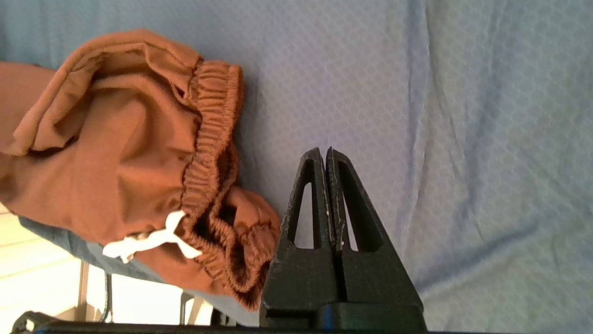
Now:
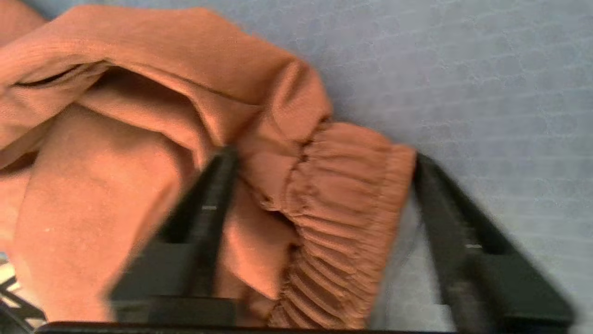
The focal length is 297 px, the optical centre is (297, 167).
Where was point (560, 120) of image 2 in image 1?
[281, 43]
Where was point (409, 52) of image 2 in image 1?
[230, 40]
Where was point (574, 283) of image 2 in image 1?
[310, 104]
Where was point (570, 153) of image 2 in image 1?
[288, 53]
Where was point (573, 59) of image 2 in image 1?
[276, 21]
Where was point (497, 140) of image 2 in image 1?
[266, 59]
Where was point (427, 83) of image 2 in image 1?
[238, 49]
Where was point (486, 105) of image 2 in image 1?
[258, 48]
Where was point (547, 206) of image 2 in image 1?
[290, 76]
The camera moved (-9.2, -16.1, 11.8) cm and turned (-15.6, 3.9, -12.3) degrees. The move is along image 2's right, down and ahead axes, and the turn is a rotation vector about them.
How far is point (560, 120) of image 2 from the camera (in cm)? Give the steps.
Match in image 1: (281, 43)
Lens distortion: too large to triangulate
Depth ≈ 10.2 cm
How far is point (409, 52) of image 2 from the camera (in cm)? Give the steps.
Match in image 1: (230, 40)
Lens distortion: small
With the camera's turn undone = (230, 40) rotated by (15.6, -3.9, 12.3) degrees = (238, -92)
Disparity in x = 238 - 409 = -171 px
Pixels from centre = 238 - 297 = -59 px
Depth = (focal length · move right - pixels from centre · move ahead) / disparity = (297 · (-9.2) - (-59) · 11.8) / (-171) = (-2732.4 - (-696.2)) / (-171) = -2036.2 / (-171) = 11.9 cm
